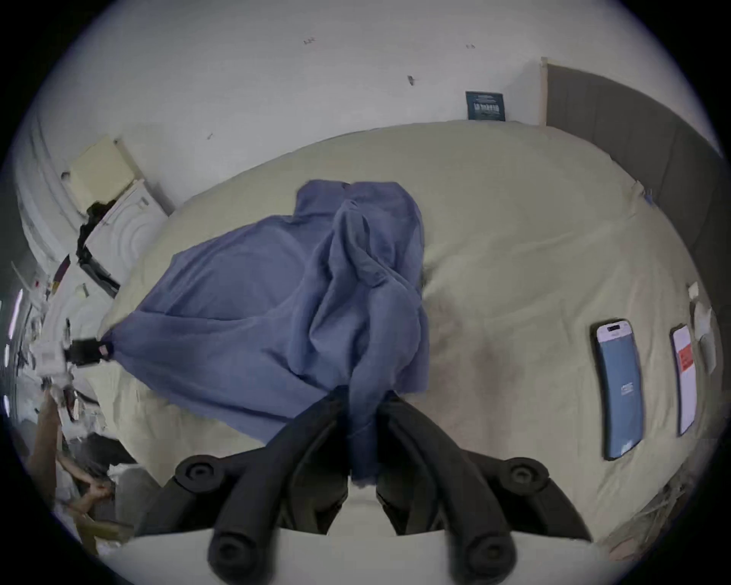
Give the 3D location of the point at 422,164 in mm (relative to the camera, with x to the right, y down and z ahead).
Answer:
(119, -272, 396)

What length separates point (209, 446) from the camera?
0.173m

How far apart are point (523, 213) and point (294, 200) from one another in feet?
1.416

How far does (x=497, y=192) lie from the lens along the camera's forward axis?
0.942ft

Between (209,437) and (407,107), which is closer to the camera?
(209,437)

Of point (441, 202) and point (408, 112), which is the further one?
point (408, 112)

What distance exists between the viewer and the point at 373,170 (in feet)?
1.390

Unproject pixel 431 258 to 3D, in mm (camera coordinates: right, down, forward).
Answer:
(77, -41, 244)

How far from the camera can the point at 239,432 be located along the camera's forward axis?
174 mm

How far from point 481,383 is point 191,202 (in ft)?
4.696

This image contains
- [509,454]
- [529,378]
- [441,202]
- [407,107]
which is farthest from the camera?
[407,107]

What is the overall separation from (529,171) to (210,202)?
3.473 ft

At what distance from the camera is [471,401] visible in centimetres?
15.4

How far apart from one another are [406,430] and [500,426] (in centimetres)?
13.6

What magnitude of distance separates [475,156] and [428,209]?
0.819 feet

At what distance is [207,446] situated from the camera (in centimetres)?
17.3

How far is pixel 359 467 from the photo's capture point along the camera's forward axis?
3.10 inches

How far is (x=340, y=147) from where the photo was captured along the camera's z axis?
0.612 meters

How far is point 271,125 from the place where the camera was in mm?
734

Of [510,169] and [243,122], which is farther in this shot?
[243,122]

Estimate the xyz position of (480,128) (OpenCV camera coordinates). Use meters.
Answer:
(0.394, -0.565, 0.533)

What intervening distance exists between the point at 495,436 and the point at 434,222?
26.2 centimetres

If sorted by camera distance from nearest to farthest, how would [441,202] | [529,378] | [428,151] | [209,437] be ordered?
[529,378]
[209,437]
[441,202]
[428,151]
